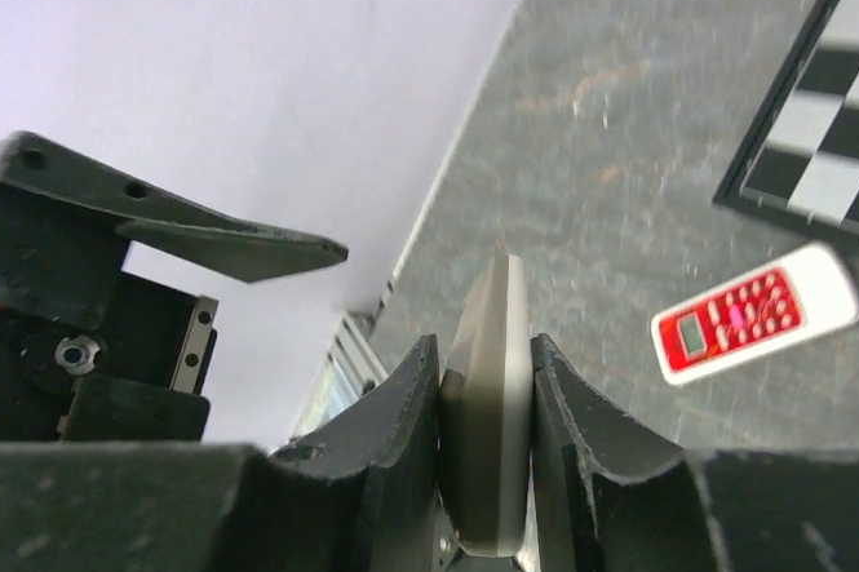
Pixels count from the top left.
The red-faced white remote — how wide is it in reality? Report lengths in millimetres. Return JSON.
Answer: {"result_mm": 53}
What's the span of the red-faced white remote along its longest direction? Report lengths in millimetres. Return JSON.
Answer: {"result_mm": 132}
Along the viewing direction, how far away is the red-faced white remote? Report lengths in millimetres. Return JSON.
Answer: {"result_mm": 347}
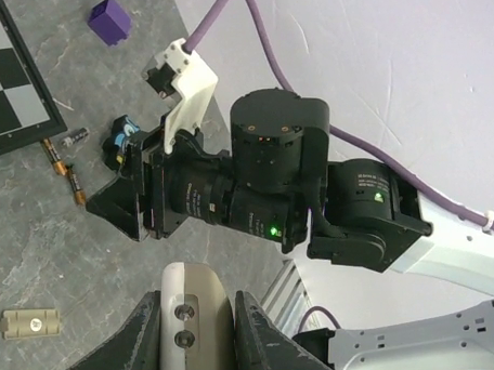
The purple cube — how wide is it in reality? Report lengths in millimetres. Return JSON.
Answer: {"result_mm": 49}
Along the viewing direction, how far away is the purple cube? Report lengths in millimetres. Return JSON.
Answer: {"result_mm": 555}
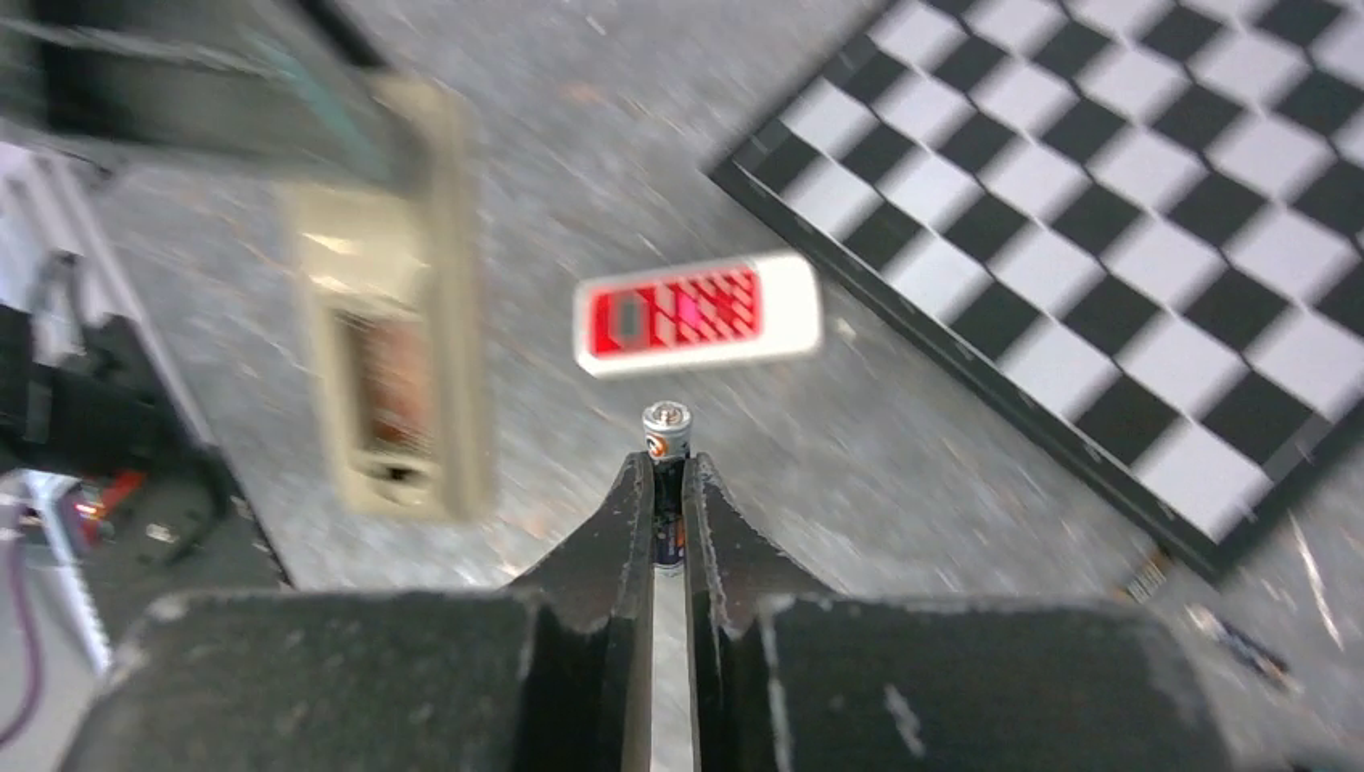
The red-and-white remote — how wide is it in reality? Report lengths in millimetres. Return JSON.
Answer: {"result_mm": 58}
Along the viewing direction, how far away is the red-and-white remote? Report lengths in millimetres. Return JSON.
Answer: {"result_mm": 374}
